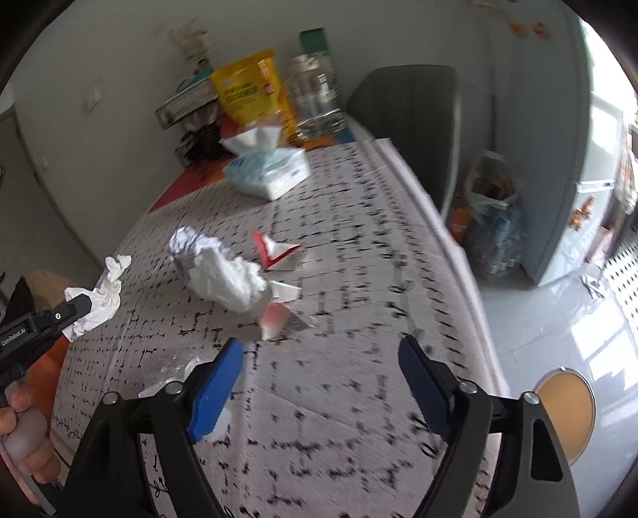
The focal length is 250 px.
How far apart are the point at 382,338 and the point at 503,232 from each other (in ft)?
3.12

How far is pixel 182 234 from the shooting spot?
25.5 centimetres

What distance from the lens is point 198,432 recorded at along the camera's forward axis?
0.189ft

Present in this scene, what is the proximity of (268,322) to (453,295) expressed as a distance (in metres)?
0.16

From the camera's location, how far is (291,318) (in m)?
0.20

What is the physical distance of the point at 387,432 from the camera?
0.13 metres

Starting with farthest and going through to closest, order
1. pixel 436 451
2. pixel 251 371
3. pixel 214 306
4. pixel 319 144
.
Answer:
pixel 319 144, pixel 214 306, pixel 251 371, pixel 436 451

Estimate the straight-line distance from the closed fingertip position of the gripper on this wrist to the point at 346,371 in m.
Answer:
0.06

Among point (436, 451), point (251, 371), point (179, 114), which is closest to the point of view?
point (436, 451)

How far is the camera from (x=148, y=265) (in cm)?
36.0

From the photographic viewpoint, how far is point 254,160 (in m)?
0.36

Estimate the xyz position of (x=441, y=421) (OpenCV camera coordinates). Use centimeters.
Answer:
(4.0, 4.9, 6.2)

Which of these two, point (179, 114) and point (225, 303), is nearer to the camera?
point (225, 303)

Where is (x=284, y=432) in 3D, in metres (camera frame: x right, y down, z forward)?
(-0.025, 0.114, 0.149)

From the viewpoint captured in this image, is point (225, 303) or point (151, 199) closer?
point (225, 303)

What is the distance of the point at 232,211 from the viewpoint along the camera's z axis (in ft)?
1.28

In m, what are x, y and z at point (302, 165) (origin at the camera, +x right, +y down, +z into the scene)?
(-0.027, -0.179, 0.379)

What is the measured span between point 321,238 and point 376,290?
0.326ft

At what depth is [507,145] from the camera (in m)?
0.75

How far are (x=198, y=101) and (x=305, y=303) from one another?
2.841 ft

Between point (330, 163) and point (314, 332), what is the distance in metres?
0.34

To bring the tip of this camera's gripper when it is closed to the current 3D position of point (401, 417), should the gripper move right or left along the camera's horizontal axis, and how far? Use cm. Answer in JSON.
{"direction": "right", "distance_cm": 5.5}

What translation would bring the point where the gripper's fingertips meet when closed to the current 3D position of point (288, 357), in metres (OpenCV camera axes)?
(-0.026, 0.032, 0.062)

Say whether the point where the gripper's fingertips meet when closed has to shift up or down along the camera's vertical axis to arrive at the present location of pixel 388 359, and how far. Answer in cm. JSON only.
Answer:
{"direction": "down", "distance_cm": 2.7}

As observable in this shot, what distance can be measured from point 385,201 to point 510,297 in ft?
3.24

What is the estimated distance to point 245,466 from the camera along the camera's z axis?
0.13 metres

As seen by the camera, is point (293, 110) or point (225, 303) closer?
point (225, 303)
